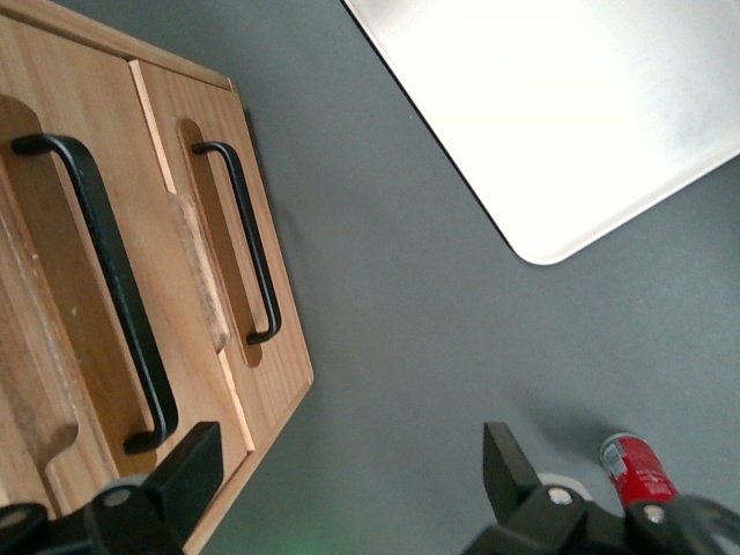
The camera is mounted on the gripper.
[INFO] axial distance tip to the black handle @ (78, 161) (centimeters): 6.4
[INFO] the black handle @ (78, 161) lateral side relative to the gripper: left
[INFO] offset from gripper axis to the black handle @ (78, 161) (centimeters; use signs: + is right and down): (-13.0, -10.0)
